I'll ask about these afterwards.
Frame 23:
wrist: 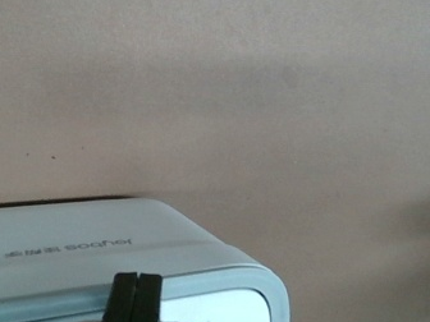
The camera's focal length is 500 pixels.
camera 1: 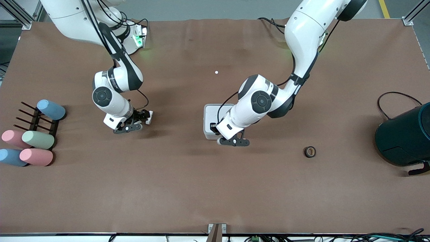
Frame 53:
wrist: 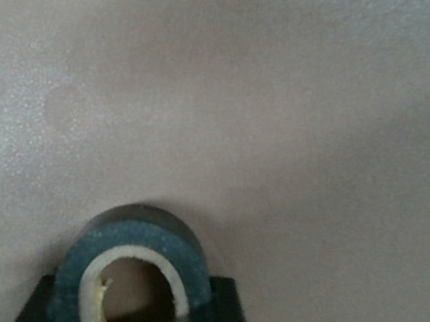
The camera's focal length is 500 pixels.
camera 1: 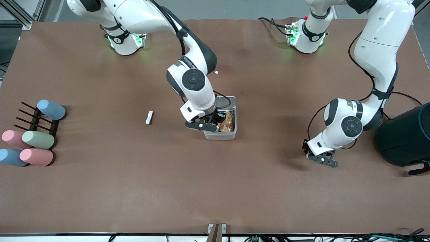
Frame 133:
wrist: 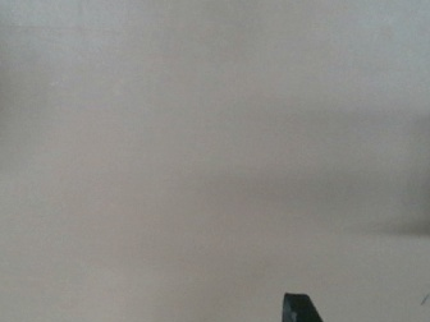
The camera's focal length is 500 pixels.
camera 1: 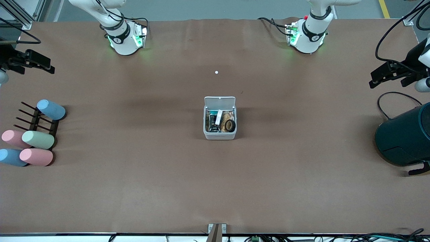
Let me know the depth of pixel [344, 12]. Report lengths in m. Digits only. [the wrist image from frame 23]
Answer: 0.305
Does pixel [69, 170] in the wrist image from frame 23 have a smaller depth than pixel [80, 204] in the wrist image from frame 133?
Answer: Yes.
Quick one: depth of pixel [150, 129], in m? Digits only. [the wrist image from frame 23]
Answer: 0.265
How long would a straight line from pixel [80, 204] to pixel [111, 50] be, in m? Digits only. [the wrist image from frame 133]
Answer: 0.203
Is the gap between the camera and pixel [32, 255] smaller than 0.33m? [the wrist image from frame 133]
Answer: No.
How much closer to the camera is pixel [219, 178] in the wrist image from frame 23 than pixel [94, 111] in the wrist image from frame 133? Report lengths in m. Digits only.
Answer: 0.324
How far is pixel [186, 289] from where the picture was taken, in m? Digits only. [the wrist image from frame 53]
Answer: 0.138
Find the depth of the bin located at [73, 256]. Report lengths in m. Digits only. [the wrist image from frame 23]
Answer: 0.177
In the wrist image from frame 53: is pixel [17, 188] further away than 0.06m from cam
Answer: Yes.
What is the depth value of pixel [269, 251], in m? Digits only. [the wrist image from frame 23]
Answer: 0.317
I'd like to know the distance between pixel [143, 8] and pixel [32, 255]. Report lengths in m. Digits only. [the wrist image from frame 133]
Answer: 0.354
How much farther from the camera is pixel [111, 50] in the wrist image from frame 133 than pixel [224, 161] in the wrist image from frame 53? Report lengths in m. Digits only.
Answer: 0.447
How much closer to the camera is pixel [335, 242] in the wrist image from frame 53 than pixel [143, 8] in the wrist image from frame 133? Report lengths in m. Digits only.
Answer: 0.433
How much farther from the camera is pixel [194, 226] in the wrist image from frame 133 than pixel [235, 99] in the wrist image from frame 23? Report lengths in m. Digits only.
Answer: 0.373
